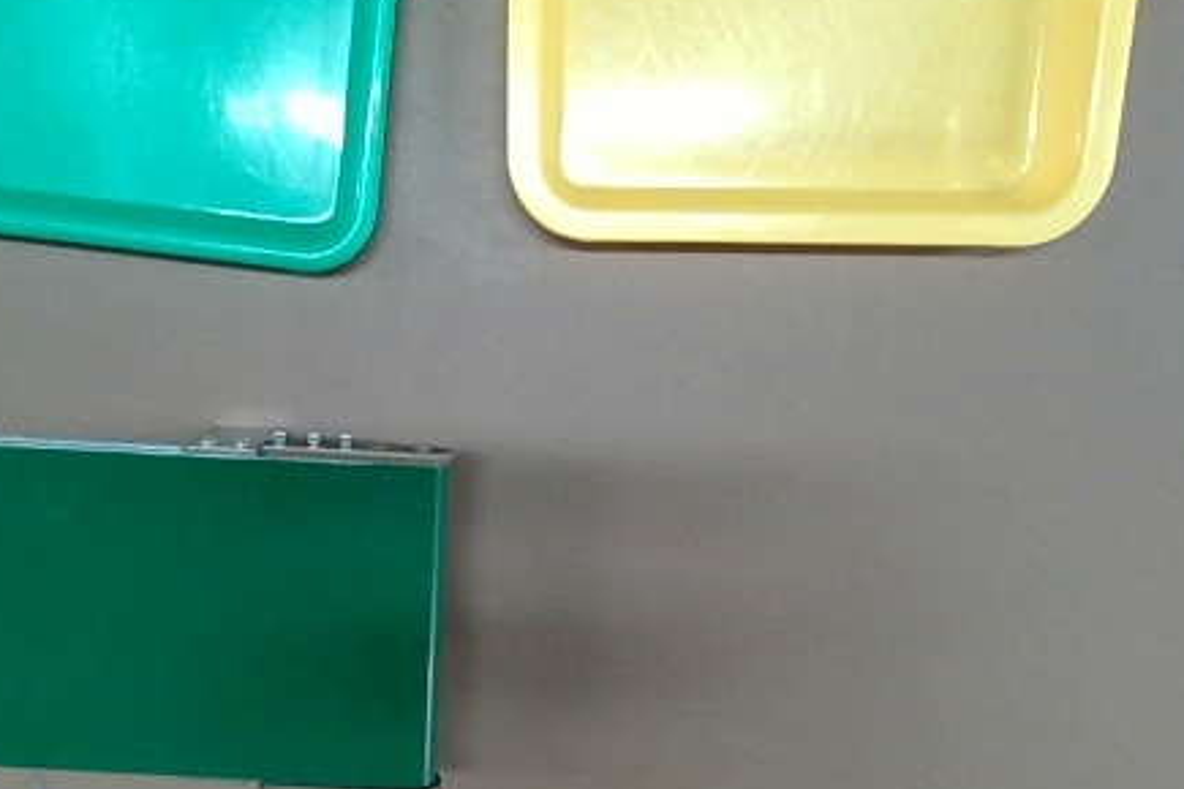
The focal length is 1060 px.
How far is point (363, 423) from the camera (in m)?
0.512
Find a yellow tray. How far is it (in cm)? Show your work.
Pixel: (782, 47)
Opposite edges: (510, 47), (1128, 47)
Apparent span = 1128 − 510 = 618 px
Real span ≈ 26.4 cm
Depth = focal length × real span ÷ apparent span = 1060 × 26.4 ÷ 618 = 45.3 cm
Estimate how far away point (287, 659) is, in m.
0.469
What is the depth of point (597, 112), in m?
0.478
